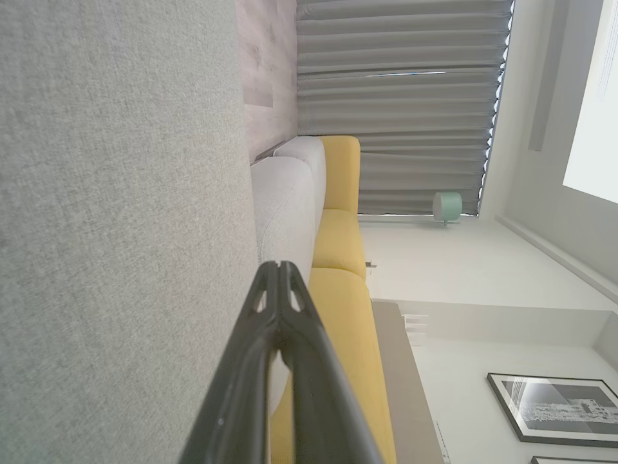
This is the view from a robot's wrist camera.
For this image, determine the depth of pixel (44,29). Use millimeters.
114
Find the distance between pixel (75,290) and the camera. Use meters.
0.133
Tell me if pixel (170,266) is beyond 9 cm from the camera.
Yes.
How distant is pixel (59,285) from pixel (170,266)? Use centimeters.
8.9
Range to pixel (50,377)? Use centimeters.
12.1
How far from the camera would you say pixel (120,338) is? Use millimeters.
163
